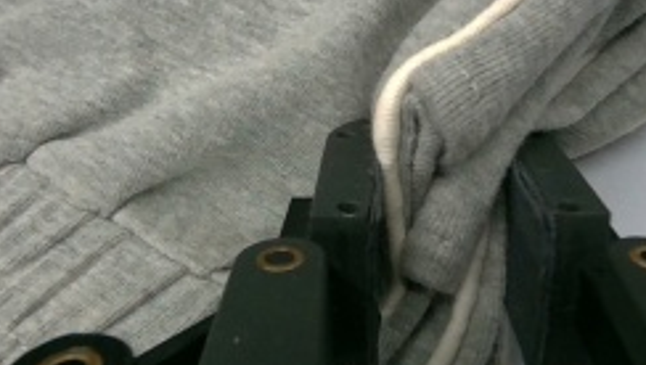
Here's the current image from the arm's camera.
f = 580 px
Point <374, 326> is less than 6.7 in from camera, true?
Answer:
Yep
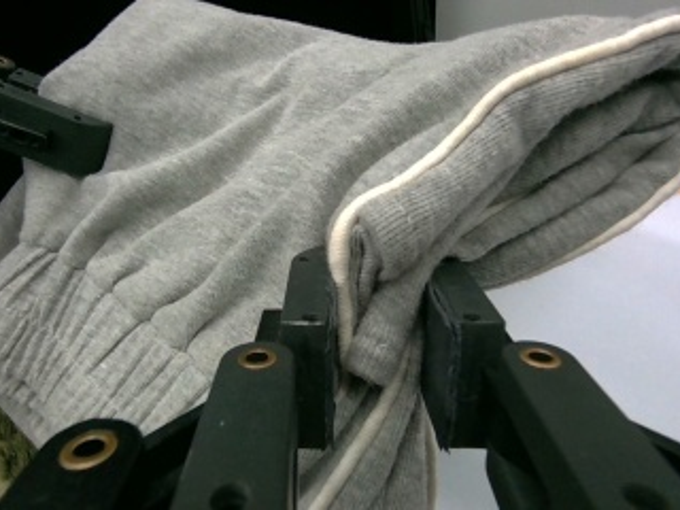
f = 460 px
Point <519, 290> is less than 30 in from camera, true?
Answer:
Yep
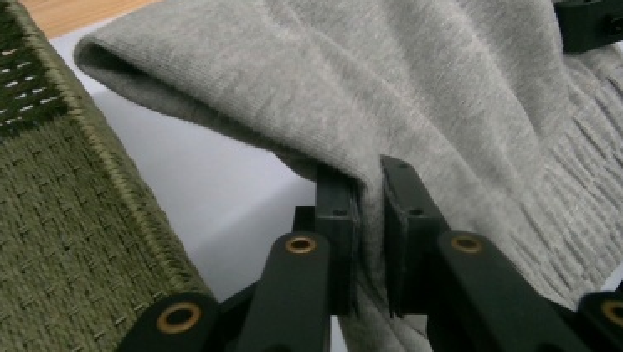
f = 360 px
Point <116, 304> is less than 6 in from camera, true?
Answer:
Nope
